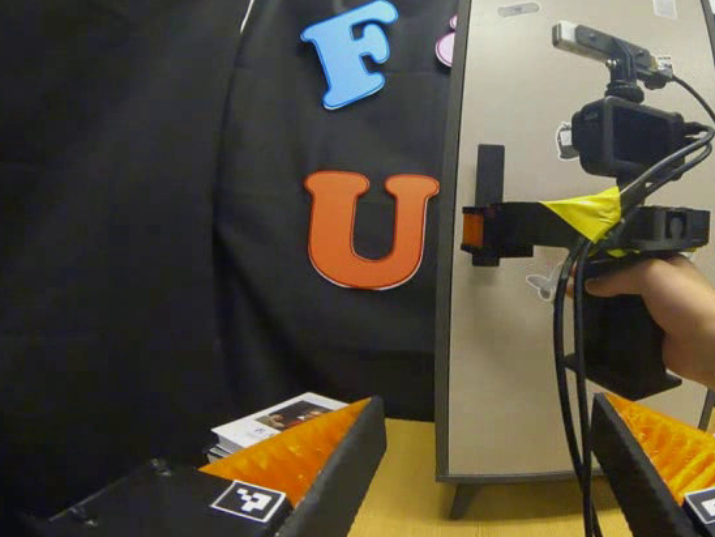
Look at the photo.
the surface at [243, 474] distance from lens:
107 millimeters
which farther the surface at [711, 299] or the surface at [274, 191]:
the surface at [274, 191]
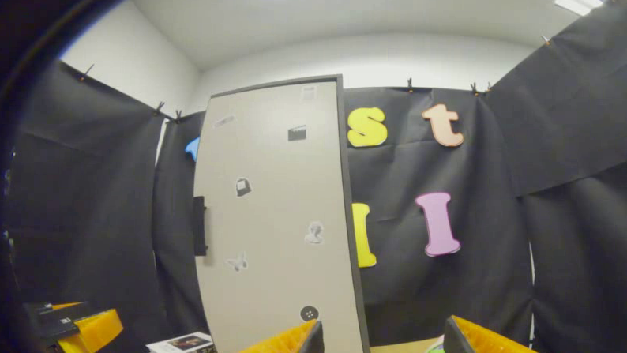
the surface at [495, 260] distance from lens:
833 millimeters
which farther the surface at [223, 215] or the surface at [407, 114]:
the surface at [407, 114]
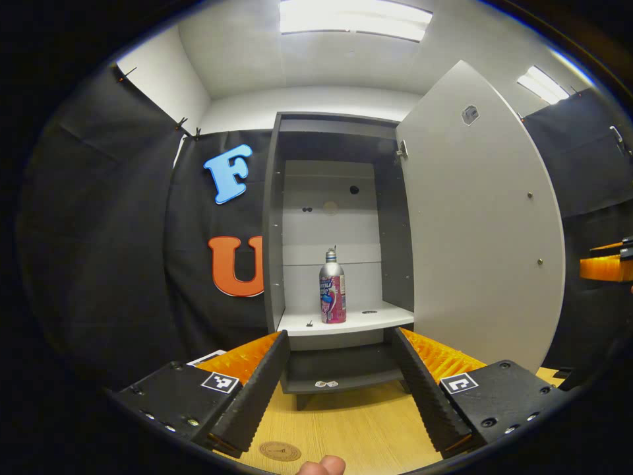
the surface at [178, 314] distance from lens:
785 millimeters
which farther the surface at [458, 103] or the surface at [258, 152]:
the surface at [258, 152]
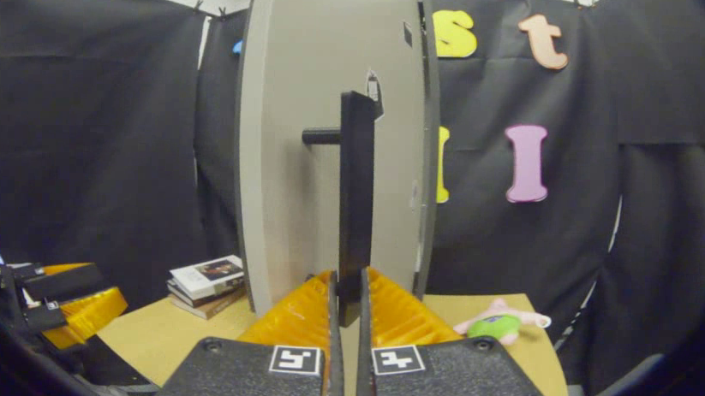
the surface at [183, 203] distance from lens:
1098 millimeters
